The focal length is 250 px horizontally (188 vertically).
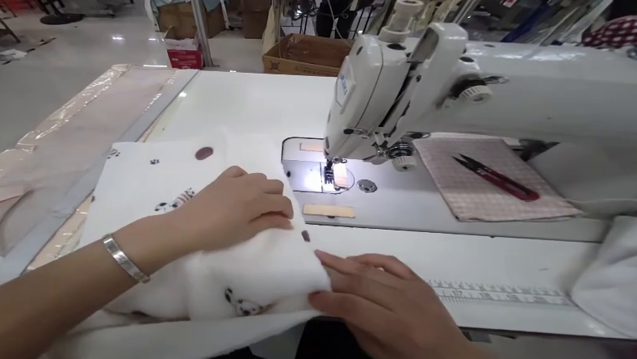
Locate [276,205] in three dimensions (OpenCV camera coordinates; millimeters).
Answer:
(-43, 33, 253)

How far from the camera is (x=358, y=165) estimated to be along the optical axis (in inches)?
14.91

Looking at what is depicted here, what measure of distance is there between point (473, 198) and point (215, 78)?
511 mm

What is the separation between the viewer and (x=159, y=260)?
18.6 centimetres

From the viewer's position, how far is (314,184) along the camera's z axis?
347mm

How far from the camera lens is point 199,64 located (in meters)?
1.61

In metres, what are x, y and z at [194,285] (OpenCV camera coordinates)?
(-0.111, 0.125, 0.225)

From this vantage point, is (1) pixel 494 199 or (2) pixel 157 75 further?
(2) pixel 157 75

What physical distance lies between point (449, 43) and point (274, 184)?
0.652ft

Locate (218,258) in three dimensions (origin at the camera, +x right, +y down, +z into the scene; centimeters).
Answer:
(-9.5, 9.9, 24.0)

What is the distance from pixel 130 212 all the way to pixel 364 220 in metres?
0.28

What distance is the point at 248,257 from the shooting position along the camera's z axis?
0.24 metres

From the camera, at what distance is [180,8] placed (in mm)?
1729

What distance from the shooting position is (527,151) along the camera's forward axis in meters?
0.43

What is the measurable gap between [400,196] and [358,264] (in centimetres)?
15.2

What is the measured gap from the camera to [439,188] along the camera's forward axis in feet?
1.23

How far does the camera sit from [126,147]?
1.043 feet

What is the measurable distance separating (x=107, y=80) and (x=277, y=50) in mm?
1143

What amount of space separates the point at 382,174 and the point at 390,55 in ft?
0.78
